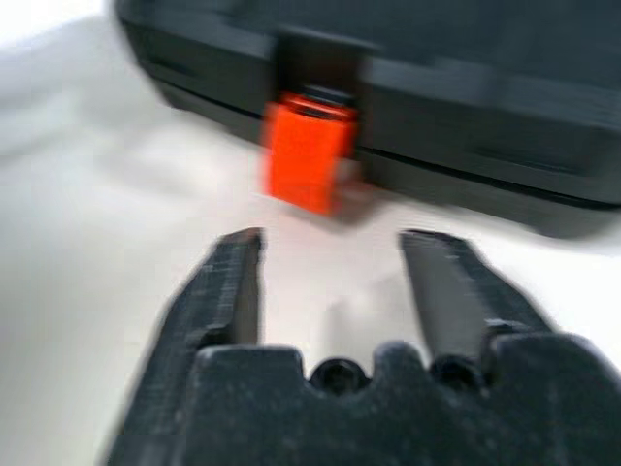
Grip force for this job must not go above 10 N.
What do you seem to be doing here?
Apparently reaching for the case's latch
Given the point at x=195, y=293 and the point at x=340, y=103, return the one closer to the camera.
point at x=195, y=293
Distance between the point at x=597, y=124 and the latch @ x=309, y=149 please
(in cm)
8.2
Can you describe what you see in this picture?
My open black gripper is in front of a dark case with a bright orange latch, resting on a pale surface.
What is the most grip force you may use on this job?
10 N
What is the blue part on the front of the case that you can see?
It's orange, not blue; it looks like a latch.
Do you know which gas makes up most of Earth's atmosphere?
Nitrogen
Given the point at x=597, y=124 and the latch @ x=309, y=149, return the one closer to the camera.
point at x=597, y=124
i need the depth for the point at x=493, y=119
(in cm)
11.2
